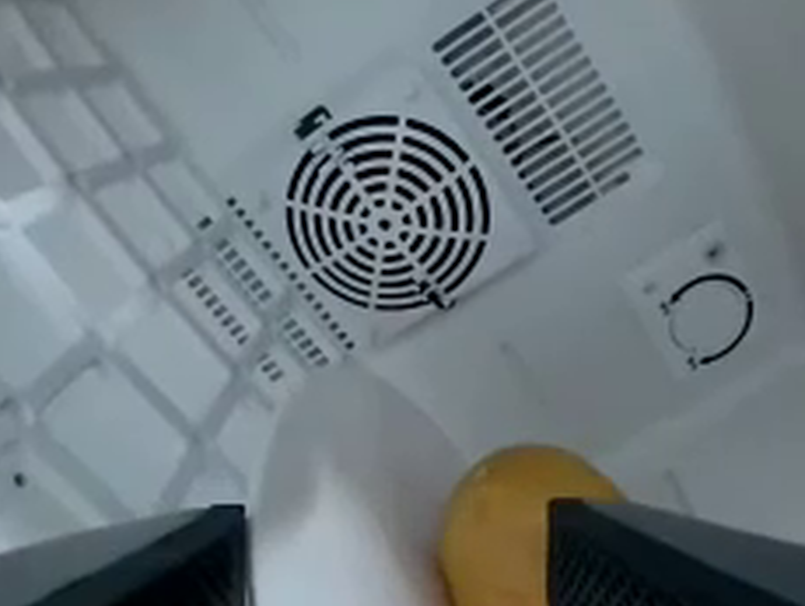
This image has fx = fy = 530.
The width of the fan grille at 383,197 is 2.9 inches.
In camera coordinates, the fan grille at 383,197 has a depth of 7.4 inches.
